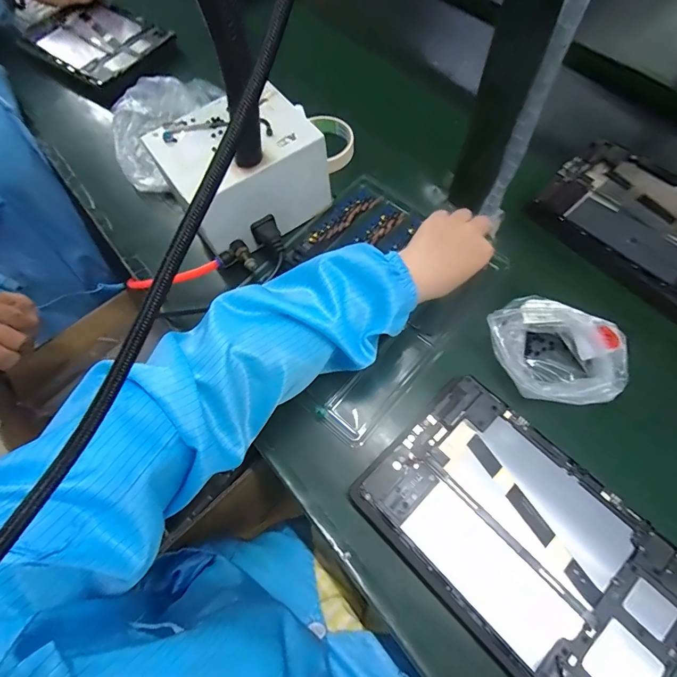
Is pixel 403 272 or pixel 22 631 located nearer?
pixel 22 631

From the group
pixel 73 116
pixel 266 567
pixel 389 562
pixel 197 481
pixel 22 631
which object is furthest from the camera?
pixel 73 116

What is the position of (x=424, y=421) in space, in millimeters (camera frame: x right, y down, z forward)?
(78, 75, 353)

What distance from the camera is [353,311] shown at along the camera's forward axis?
1.100ft

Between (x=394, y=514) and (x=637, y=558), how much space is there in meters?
0.188

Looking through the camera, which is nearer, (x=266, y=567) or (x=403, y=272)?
(x=403, y=272)

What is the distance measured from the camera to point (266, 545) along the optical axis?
516 mm

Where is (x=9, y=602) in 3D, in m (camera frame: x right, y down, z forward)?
(-0.147, 0.118, 0.174)

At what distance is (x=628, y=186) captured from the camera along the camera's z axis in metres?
0.460

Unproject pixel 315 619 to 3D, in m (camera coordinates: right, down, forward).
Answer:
(-0.024, 0.299, 0.416)

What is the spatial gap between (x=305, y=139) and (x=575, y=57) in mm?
707

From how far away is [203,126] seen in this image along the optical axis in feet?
1.372

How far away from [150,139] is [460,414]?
42.7 centimetres

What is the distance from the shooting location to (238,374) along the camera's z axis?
0.295 meters

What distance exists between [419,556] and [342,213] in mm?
382

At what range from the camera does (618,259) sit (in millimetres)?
425

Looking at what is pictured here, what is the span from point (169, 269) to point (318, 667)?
37.9 centimetres

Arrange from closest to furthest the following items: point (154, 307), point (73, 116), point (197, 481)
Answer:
point (154, 307), point (197, 481), point (73, 116)

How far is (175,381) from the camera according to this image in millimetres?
262

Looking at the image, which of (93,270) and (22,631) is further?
(93,270)

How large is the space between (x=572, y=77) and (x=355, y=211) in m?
0.649

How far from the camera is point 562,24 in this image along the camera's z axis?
278 millimetres

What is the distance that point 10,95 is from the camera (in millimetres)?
596
